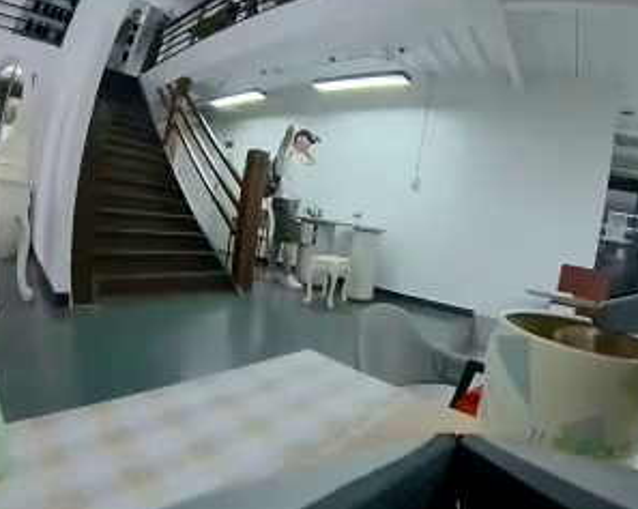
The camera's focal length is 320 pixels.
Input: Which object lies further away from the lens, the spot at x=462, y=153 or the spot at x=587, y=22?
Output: The spot at x=462, y=153.
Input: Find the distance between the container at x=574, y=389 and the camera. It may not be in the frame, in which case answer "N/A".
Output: Approx. 0.17 m.
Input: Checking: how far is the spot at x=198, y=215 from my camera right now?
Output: Approx. 3.73 m.
